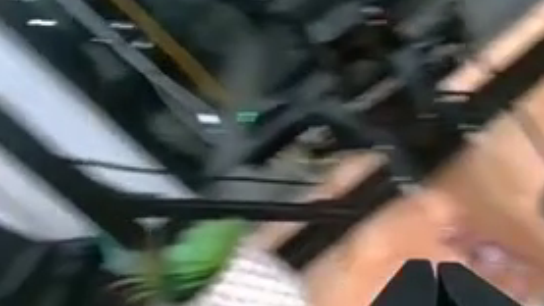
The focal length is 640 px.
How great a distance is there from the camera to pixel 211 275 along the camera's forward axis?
748mm

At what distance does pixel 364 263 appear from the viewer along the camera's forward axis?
78.5cm

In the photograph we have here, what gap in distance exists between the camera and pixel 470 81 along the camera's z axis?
0.890 meters

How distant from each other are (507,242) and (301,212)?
33.3 cm

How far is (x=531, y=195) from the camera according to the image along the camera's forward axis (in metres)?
0.642

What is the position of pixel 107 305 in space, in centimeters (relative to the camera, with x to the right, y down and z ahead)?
(-26.6, 25.4, 111.6)

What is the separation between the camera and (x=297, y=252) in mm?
898

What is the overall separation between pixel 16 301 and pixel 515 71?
78.0 centimetres

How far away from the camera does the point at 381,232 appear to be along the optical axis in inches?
31.71

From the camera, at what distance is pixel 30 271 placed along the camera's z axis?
106.1 cm

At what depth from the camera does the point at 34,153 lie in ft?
2.828

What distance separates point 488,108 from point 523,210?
0.219 m

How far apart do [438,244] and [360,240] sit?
14.6cm

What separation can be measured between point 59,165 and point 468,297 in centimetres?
82.5

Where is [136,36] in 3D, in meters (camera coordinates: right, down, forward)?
(-0.628, -0.559, 3.266)

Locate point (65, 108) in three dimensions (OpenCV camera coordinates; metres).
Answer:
(-0.951, -0.205, 3.265)

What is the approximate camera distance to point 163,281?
764 millimetres

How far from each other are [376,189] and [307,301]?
7.02 inches
